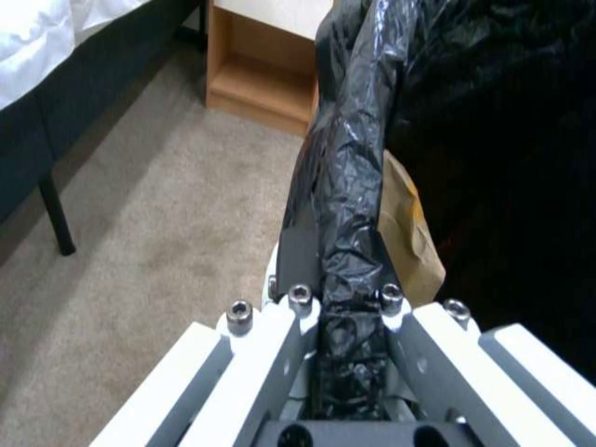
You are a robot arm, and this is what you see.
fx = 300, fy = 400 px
(1) Which is at less depth: the surface at (164, 103) or the surface at (55, 406)? Answer in a sentence.
Solution: The surface at (55, 406) sits closer.
(2) How much distance separates the camera from the surface at (62, 89)? Round it. Tell me briefly.
Solution: 50 centimetres, roughly.
(3) Which is closer to where the photo was taken from, the surface at (287, 138) or the surface at (125, 392)? Tell me briefly.
Solution: the surface at (125, 392)
(4) The surface at (146, 229) or the surface at (218, 128), which one's closer? Tell me briefly.
Solution: Should be the surface at (146, 229).
